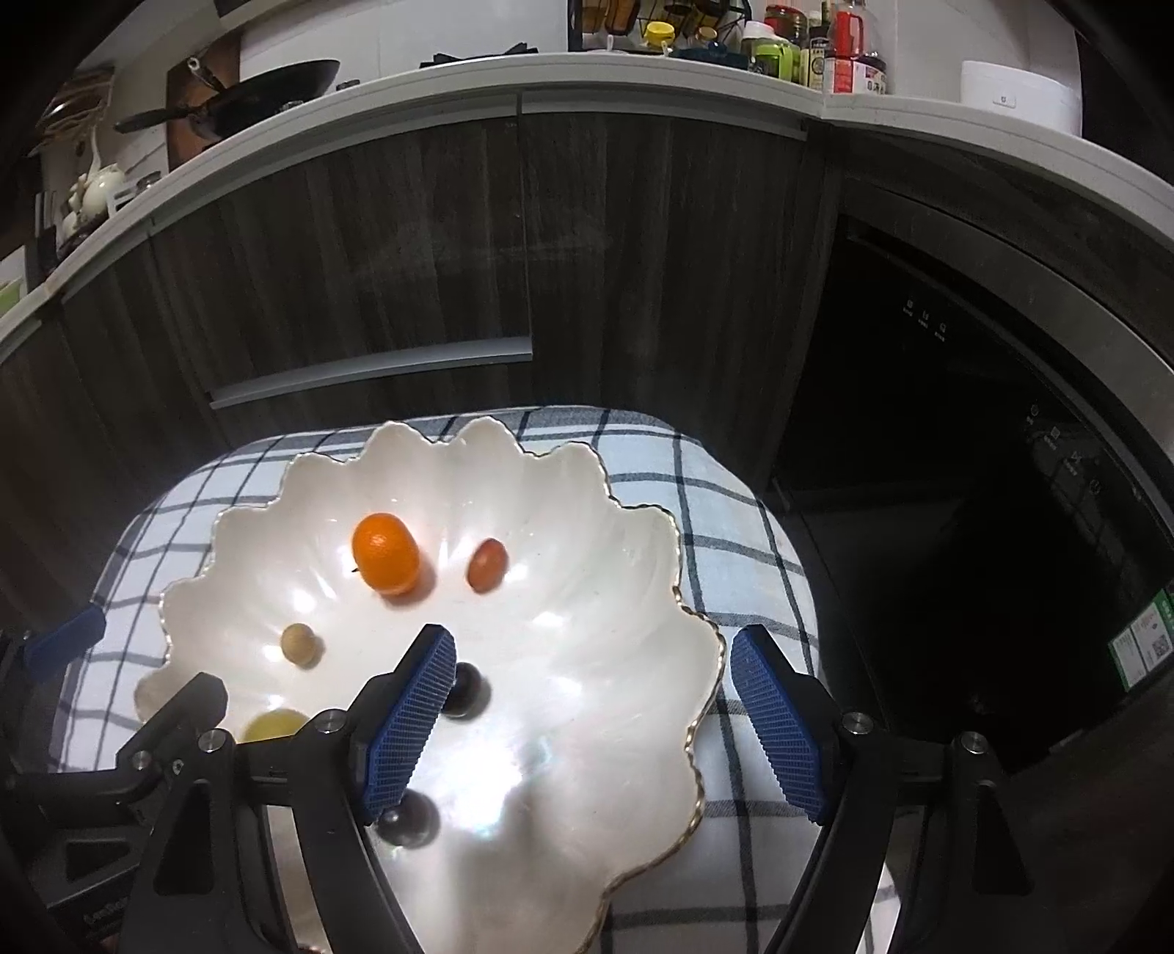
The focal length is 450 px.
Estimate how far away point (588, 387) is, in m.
0.663
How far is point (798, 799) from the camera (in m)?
0.067
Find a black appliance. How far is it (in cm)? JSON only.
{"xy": [954, 514], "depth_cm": 34.3}
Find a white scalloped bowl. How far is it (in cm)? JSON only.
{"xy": [469, 437], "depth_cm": 25.6}
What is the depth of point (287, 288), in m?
0.472
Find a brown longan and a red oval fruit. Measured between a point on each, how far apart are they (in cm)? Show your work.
Brown longan: at (299, 644), depth ≈ 20.1 cm
Red oval fruit: at (488, 565), depth ≈ 24.5 cm
Difference across the image ≈ 11.1 cm
Depth difference = 24.5 - 20.1 = 4.4 cm
Distance = √(difference across the image² + depth difference²) = √(11.1² + 4.4²) = 11.9 cm
